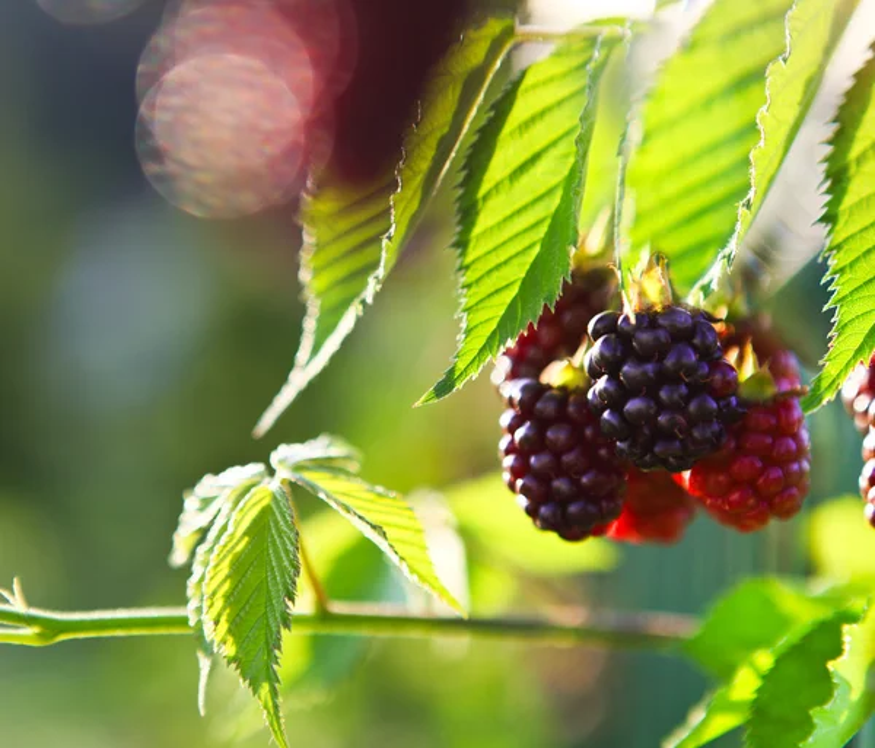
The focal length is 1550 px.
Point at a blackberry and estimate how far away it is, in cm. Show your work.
Position in the image: (759, 458)
Edges: (729, 525), (798, 366)
Apparent span = √((798 − 729)² + (525 − 366)²) = 173 px
True span ≈ 2.3 cm
Depth = focal length × true span ÷ apparent span = 1550 × 2.3 ÷ 173 = 20.6 cm
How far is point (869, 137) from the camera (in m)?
0.176
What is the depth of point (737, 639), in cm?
24.2
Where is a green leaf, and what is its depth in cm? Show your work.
Position in the image: (384, 207)
Edges: (255, 432), (506, 18)
Apparent span = √((506 − 255)² + (432 − 18)²) = 484 px
True span ≈ 6.3 cm
Depth = focal length × true span ÷ apparent span = 1550 × 6.3 ÷ 484 = 20.2 cm
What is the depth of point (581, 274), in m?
0.220
